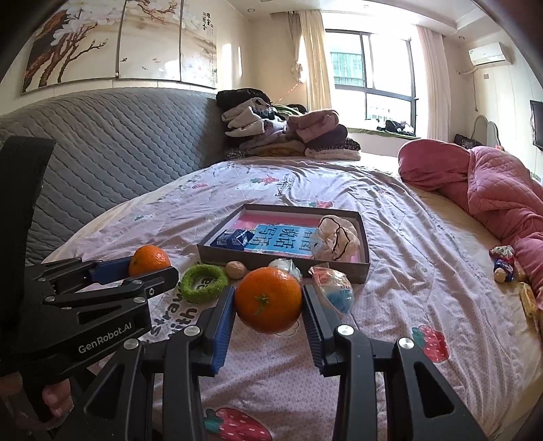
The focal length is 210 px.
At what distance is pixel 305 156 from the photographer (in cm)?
134.5

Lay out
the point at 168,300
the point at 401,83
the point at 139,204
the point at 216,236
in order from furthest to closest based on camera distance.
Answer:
1. the point at 401,83
2. the point at 139,204
3. the point at 216,236
4. the point at 168,300

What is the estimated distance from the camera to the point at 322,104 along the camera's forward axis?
7.318 ft

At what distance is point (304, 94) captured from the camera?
231.8 cm

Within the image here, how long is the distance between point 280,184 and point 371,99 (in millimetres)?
3261

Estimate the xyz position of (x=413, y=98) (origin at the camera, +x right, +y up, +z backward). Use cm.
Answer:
(242.5, 232.8, -227.3)

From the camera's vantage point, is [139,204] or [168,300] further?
[139,204]

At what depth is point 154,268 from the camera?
0.476 feet

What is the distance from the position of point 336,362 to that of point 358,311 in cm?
21.4

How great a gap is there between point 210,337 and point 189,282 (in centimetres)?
24.9

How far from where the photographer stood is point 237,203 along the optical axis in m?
0.605

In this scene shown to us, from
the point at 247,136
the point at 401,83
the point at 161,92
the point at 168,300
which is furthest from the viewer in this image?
the point at 401,83

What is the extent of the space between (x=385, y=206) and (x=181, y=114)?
119.5 centimetres

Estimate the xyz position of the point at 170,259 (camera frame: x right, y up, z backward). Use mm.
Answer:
(-197, -43, -383)

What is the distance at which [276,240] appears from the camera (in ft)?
1.392

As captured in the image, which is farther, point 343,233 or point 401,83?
point 401,83

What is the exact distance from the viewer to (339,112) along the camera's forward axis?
286.3 cm

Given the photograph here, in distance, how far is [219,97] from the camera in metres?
1.358

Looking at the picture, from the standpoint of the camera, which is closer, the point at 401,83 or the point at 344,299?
the point at 344,299

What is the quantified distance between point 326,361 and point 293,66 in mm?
3150

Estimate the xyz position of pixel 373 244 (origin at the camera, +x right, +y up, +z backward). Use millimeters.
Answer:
(214, -14, -392)

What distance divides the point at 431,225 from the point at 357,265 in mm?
318

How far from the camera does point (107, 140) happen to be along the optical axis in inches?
23.72
